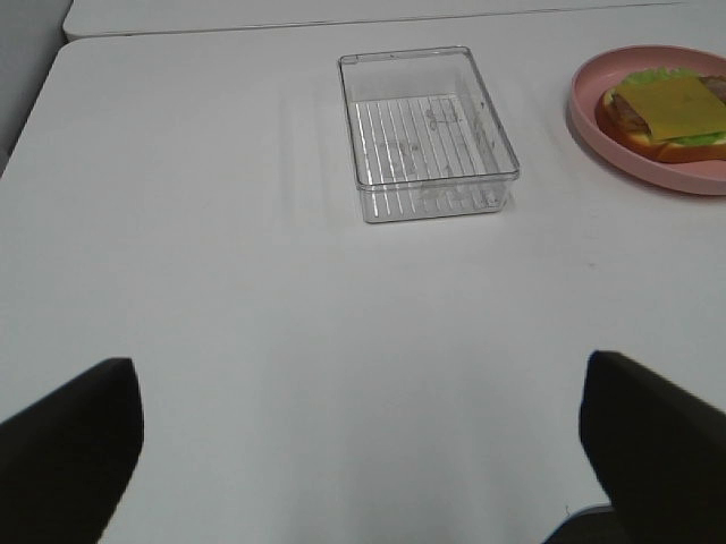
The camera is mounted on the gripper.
1. Depth of the surface at (234, 65) from the viewer?
[A] 121.5 cm
[B] 33.3 cm
[C] 17.4 cm
[D] 63.6 cm
[D]
2. Farther one, the surface at (500, 456) or the surface at (340, 264)?
[A] the surface at (340, 264)
[B] the surface at (500, 456)
[A]
3. The surface at (650, 526) is how far from the camera?
[A] 86.1 cm
[B] 20.3 cm
[C] 9.8 cm
[D] 41.8 cm
[C]
4. Report the depth value at the surface at (87, 328).
[A] 123.0 cm
[B] 71.3 cm
[C] 41.3 cm
[D] 212.2 cm
[C]
5. Let me know the depth of the surface at (611, 462).
[A] 5.7 cm
[B] 11.0 cm
[B]
6. Is the surface at (289, 350) more than 50 cm from where the picture was taken?
[A] No
[B] Yes
[A]
7. Estimate, in the real 3D scene, the distance from the surface at (650, 526) to the surface at (611, 462).
1.4 cm
